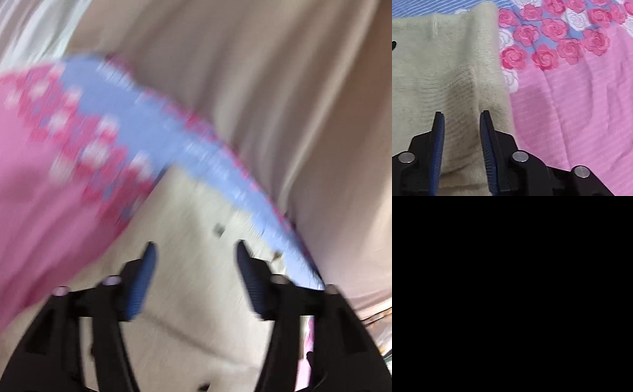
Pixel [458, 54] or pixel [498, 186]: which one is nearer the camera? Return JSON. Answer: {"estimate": "pixel [498, 186]"}
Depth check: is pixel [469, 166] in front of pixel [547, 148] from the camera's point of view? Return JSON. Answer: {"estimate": true}
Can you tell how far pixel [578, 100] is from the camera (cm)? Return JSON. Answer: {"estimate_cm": 19.5}
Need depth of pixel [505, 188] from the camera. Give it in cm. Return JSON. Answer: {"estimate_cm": 7.4}
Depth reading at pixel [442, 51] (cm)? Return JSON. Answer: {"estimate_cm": 20.7}
